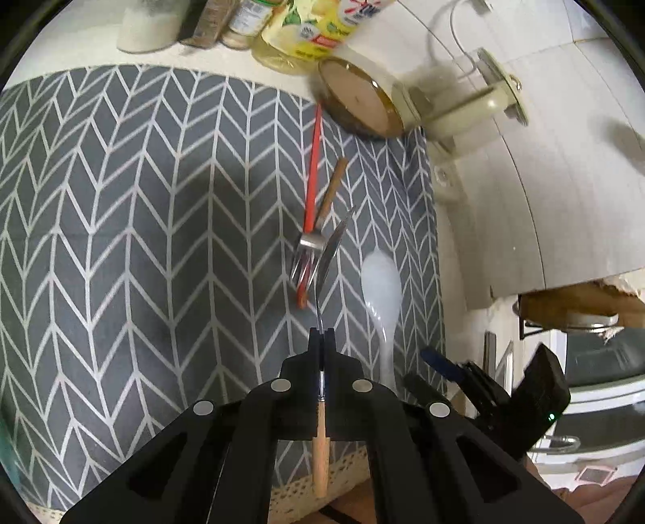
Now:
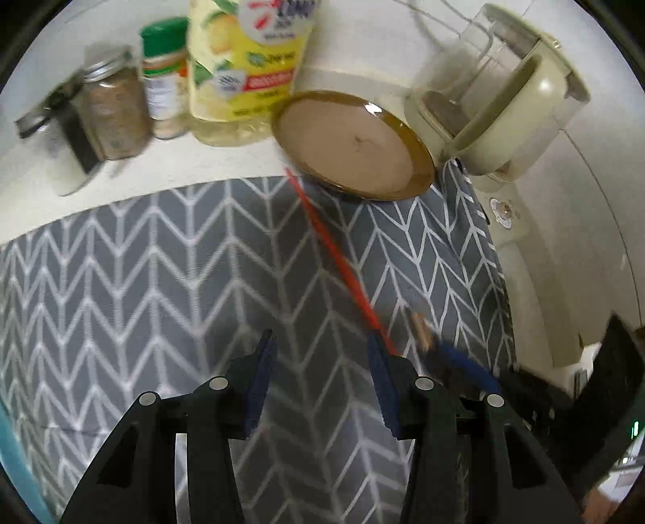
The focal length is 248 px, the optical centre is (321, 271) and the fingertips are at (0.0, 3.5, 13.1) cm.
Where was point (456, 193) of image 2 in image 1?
[415, 146]
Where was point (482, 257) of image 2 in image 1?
[423, 191]
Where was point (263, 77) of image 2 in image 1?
[326, 38]
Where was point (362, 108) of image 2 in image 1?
[369, 82]
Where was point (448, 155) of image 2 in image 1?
[415, 125]
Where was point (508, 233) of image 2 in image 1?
[442, 191]
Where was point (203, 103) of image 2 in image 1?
[280, 36]
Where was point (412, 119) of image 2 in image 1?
[396, 98]
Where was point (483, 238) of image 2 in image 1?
[426, 177]
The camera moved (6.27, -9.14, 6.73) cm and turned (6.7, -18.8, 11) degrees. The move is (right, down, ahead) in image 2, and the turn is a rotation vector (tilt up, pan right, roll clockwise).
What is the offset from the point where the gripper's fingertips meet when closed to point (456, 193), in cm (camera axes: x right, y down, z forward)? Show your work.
In image 1: (415, 146)
Lens distortion: too large to triangulate
Estimated depth ~ 16.4 cm
Right of the camera ~ 10.5 cm
Down from the camera ~ -6.0 cm
From the fingertips = (right, down, depth) - fingertips = (10.5, -6.0, 16.4) - (0.0, 3.5, 13.1) = (10.5, -9.5, 3.3) cm
Between the fingers? no
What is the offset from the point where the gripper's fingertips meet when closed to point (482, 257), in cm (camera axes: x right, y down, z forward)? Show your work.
In image 1: (423, 191)
Lens distortion: too large to triangulate
Estimated depth ~ 17.3 cm
Right of the camera ~ 13.3 cm
Down from the camera ~ -1.2 cm
From the fingertips = (right, down, depth) - fingertips = (13.3, -1.2, 17.3) - (0.0, 3.5, 13.1) = (13.3, -4.7, 4.2) cm
Between the fingers? no
